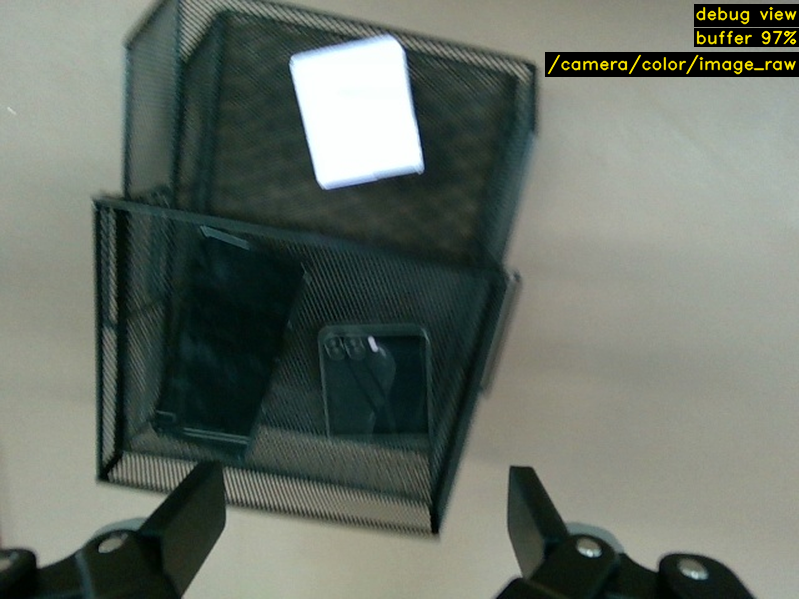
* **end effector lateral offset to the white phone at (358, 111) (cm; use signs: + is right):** -2
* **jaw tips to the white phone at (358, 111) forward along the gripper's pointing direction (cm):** 26
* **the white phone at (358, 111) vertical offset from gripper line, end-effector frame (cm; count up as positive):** 19
